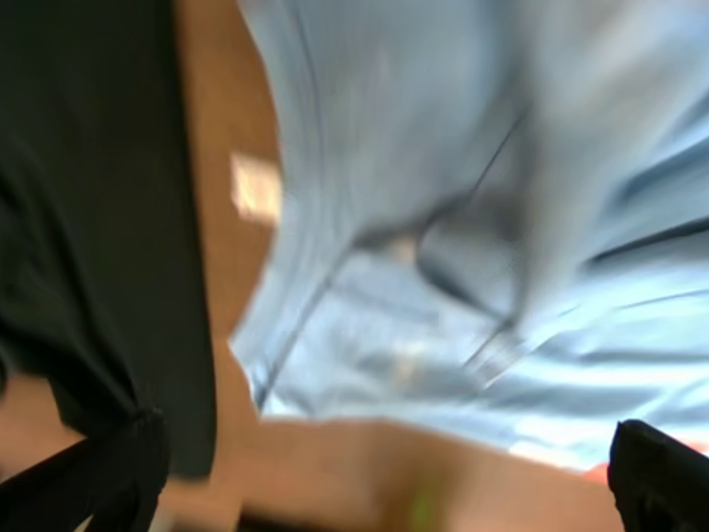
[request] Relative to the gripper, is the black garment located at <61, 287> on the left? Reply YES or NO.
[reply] YES.
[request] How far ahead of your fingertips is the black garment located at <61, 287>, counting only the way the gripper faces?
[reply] 17.5 centimetres.
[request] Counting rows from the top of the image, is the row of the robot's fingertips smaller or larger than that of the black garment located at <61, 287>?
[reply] Larger.
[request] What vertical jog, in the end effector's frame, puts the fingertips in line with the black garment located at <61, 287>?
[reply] Down by 6.2 centimetres.
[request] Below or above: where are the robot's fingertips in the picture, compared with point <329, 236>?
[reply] Below.
